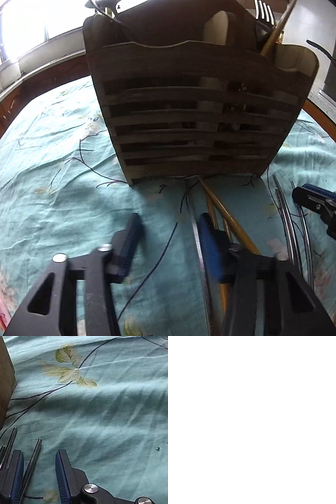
- Based on this photo, what's the distance between the cloth located at (136, 398) and the spot at (149, 469), in centimeters? Format: JSON
- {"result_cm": 6.1}
- The spot at (149, 469) or the spot at (63, 383), which one's closer? Format: JSON
- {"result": "spot at (149, 469)"}
- In this picture, how far from the camera is the cloth located at (136, 398), in centimeters? Format: JSON
- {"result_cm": 15.2}
- What's the distance between the spot at (111, 380) and the spot at (63, 383), in centimeters? Format: JSON
- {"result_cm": 4.6}
- Relative to the camera, is the spot at (119, 364) nearer than the spot at (69, 469)? Format: JSON
- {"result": false}
